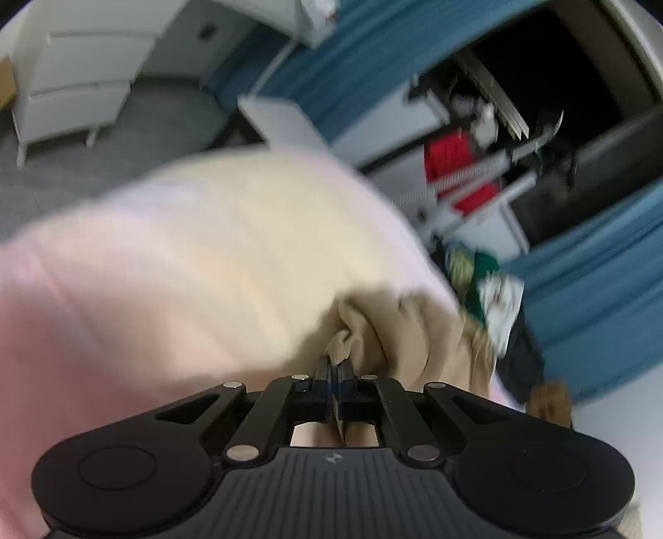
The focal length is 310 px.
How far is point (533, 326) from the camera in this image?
1610mm

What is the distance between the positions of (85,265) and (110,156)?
1220 mm

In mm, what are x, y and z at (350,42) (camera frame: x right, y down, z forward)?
(79, -1298, 1306)

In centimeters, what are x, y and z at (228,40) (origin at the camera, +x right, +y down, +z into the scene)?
(-60.6, -137.9, 127.9)

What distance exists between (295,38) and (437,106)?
0.82 metres

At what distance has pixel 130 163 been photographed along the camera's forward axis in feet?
3.29

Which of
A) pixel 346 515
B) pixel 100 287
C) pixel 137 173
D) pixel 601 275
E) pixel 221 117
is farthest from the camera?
pixel 221 117

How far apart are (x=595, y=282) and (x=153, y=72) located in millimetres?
2720

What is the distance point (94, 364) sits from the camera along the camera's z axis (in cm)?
10.6

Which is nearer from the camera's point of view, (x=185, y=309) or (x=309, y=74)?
(x=185, y=309)

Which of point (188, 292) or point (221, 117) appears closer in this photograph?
point (188, 292)

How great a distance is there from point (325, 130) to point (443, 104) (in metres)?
0.67

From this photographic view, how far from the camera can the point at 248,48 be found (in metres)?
1.39

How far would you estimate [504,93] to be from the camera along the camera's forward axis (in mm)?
1507

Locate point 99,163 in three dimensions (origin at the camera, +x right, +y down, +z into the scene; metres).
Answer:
(-0.909, -0.460, 0.870)

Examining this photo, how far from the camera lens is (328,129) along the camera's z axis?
5.143 ft

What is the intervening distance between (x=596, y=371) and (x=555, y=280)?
0.82 m

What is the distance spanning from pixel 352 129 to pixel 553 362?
191.3cm

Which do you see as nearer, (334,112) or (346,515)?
(346,515)

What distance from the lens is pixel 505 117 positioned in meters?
1.60

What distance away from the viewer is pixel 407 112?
4.856ft

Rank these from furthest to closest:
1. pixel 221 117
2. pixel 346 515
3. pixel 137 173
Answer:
pixel 221 117 > pixel 137 173 > pixel 346 515

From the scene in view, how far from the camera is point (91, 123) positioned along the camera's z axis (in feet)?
2.30
